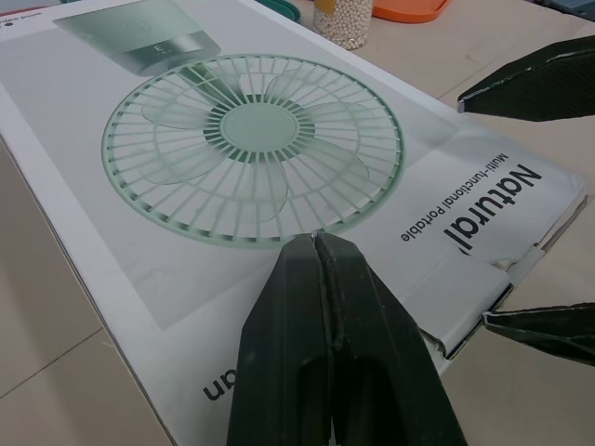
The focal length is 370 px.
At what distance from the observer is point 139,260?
10.1 cm

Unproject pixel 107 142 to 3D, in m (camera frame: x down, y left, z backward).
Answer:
(-0.029, 0.067, -0.129)

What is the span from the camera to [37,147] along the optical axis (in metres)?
0.125

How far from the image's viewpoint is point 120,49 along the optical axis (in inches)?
6.68

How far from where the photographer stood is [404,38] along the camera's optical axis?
1.367 feet

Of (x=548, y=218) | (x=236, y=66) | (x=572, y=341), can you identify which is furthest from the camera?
(x=236, y=66)

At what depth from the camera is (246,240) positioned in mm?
107

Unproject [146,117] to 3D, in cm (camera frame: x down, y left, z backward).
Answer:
(-4.0, 5.7, -13.9)

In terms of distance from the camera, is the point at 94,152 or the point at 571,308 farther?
the point at 94,152

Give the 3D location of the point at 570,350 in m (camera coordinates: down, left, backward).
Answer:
(0.030, -0.065, -0.087)

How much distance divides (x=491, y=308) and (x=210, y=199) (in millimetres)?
88

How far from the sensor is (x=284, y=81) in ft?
0.532

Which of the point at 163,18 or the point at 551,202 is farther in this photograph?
the point at 163,18

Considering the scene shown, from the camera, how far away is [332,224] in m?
0.114

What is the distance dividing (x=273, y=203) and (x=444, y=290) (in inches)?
2.23

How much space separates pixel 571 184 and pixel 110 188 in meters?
0.159

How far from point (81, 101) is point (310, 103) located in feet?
0.296

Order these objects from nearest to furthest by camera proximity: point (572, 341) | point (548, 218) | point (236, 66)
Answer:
1. point (572, 341)
2. point (548, 218)
3. point (236, 66)

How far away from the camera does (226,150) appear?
0.429 ft

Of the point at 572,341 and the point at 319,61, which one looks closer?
the point at 572,341

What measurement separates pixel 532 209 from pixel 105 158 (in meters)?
0.145

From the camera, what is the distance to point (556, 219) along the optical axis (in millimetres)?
120

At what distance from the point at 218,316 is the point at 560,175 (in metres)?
0.130
